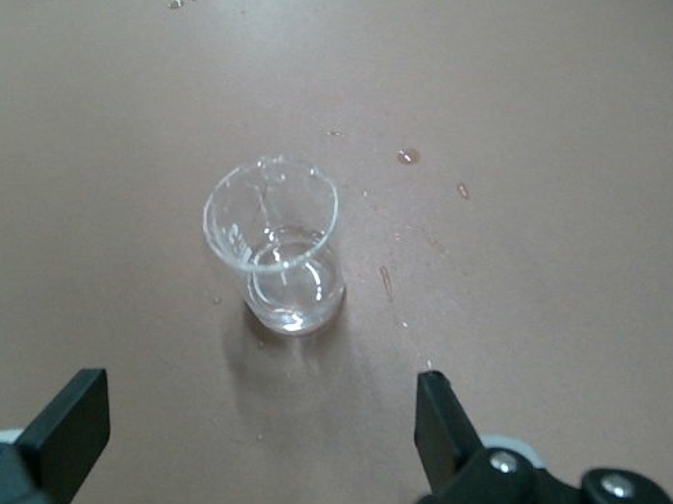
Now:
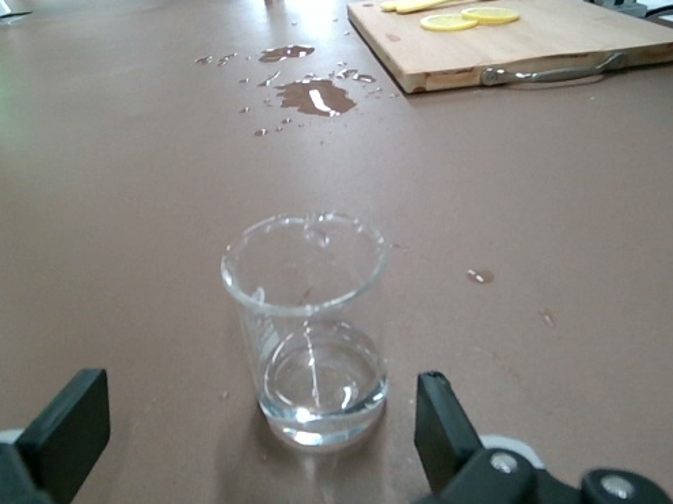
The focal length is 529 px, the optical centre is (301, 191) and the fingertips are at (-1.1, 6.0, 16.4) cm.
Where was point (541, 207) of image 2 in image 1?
[457, 73]
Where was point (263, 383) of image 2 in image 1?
[247, 290]
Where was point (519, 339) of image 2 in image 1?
[442, 214]
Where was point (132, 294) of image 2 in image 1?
[105, 218]
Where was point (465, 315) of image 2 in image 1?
[398, 197]
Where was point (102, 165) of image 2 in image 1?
[17, 67]
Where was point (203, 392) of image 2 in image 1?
[199, 301]
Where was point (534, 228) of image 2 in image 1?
[451, 97]
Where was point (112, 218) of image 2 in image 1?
[53, 135]
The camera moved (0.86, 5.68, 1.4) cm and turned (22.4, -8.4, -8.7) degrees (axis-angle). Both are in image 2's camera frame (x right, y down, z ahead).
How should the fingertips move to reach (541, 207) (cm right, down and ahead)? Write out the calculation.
In image 1: (457, 73)
Lens distortion: small
Without the rotation = (457, 73) rotated by (-22.4, 8.4, 8.7) degrees = (547, 314)
Shift in y = 314 − 207 = 107 px
Pixels from centre = 314 − 191 = 123 px
Depth = (focal length × move down − pixels from centre × move ahead) ÷ shift = (529 × 5.68 − 123 × 1.4) ÷ 107 = (3004.72 − 172.2) ÷ 107 = 2832.52 ÷ 107 = 26.5 cm
Right of the camera = (x − centre x) × depth ÷ focal length = (541 − 301) × 26.5 ÷ 529 = 12.0 cm
Down from the camera = (y − centre y) × depth ÷ focal length = (207 − 191) × 26.5 ÷ 529 = 0.8 cm
From the fingertips = (right, down, depth) − fingertips = (12.0, 0.8, 26.5) − (-1.1, 6.0, 16.4) = (13.1, -5.2, 10.1) cm
Between the fingers? no
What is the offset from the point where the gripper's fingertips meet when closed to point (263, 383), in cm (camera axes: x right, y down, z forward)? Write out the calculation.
In image 1: (247, 290)
Lens distortion: small
Without the rotation = (247, 290) rotated by (-22.4, 8.4, 8.7) degrees = (289, 527)
Shift in y = 527 − 383 = 144 px
Pixels from centre = 527 − 191 = 336 px
Depth = (focal length × move down − pixels from centre × move ahead) ÷ shift = (529 × 5.68 − 336 × 1.4) ÷ 144 = (3004.72 − 470.4) ÷ 144 = 2534.32 ÷ 144 = 17.6 cm
Right of the camera = (x − centre x) × depth ÷ focal length = (263 − 301) × 17.6 ÷ 529 = -1.3 cm
Down from the camera = (y − centre y) × depth ÷ focal length = (383 − 191) × 17.6 ÷ 529 = 6.4 cm
From the fingertips = (right, down, depth) − fingertips = (-1.3, 6.4, 17.6) − (-1.1, 6.0, 16.4) = (-0.2, 0.4, 1.2) cm
Between the fingers? maybe
